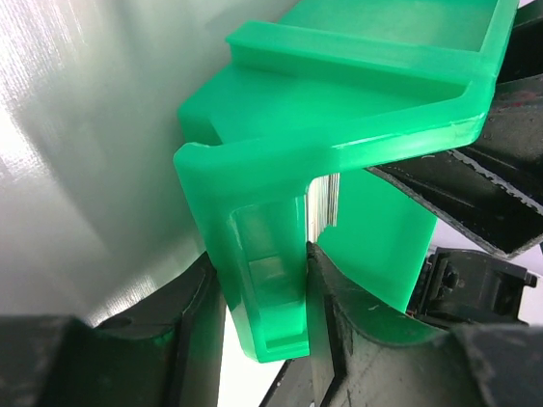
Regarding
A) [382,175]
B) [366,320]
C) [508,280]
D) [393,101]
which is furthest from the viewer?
[508,280]

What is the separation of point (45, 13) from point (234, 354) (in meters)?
0.19

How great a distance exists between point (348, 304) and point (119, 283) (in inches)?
2.96

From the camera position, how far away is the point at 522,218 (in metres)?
0.13

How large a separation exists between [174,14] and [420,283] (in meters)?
0.36

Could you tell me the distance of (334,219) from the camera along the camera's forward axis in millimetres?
186

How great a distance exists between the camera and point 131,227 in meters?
0.12

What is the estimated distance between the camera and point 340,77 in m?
0.11

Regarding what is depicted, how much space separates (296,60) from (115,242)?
7.7 cm

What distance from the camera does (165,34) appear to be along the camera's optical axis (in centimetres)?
11.0

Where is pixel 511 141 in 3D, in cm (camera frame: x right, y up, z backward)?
(7.9, 2.0, -12.4)

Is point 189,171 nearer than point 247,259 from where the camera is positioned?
Yes

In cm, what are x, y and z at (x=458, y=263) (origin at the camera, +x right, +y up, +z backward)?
(18.3, -5.9, -37.0)

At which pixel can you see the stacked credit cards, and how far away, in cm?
(324, 200), 16.6 cm

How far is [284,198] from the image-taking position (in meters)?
0.09

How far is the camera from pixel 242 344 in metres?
0.15

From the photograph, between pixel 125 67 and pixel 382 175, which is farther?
pixel 382 175

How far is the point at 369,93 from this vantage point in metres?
0.10
